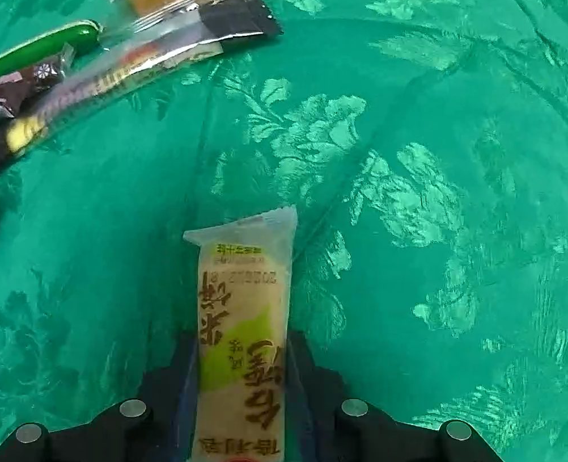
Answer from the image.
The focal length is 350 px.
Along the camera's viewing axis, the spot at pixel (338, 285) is 13.2 cm out.
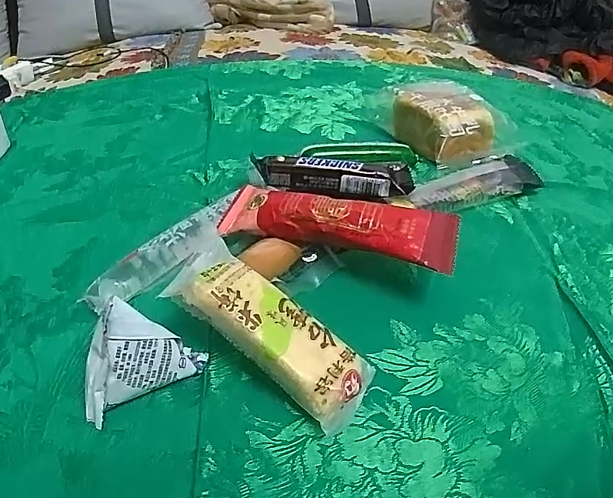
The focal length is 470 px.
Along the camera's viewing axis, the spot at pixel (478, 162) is 37.3 cm out.
